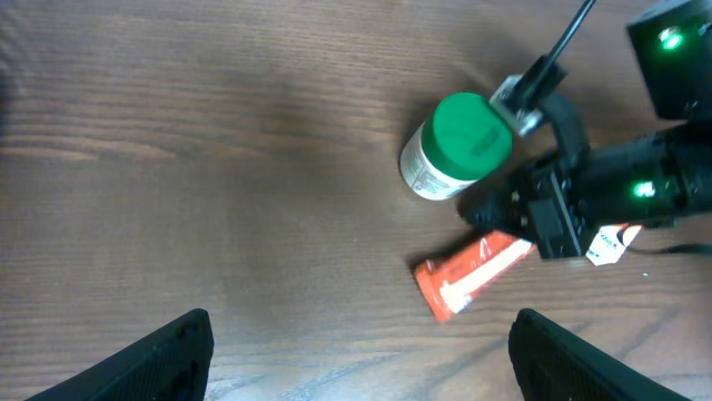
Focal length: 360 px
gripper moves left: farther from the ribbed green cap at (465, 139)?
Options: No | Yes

Yes

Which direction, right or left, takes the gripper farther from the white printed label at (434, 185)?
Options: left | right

left

